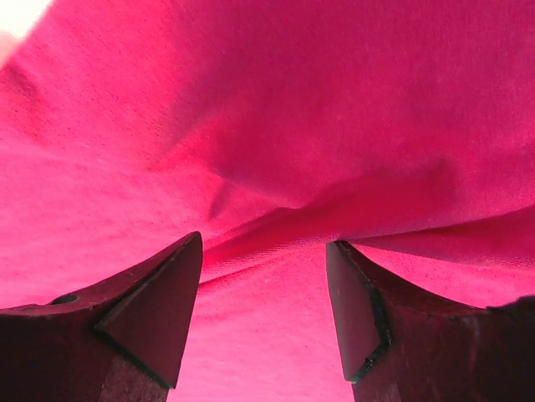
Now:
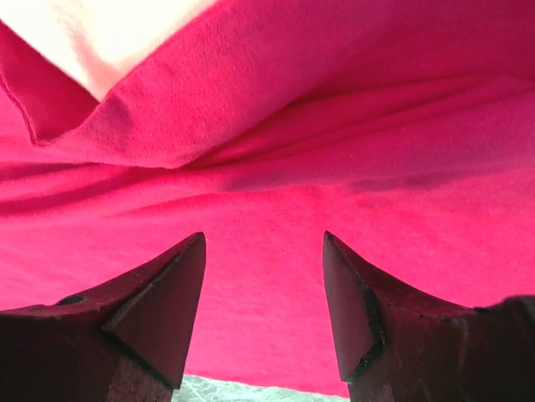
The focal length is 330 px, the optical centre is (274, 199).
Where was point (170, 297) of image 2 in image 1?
on the gripper
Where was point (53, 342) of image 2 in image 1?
on the gripper
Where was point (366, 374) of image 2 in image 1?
on the gripper
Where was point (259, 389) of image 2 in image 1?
out of view
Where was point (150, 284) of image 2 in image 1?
on the gripper
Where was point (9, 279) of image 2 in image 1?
hidden
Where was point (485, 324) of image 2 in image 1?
on the gripper
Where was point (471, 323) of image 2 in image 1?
on the gripper
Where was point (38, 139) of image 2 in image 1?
out of view
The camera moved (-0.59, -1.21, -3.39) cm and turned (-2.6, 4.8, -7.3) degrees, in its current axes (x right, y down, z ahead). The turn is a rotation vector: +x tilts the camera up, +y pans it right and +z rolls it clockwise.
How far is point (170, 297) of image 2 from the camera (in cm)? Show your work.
Match in image 1: it moves with the camera, so can't triangulate
Depth ~ 10.1 cm
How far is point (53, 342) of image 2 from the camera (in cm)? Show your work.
Match in image 1: it moves with the camera, so can't triangulate
Depth ~ 5.0 cm
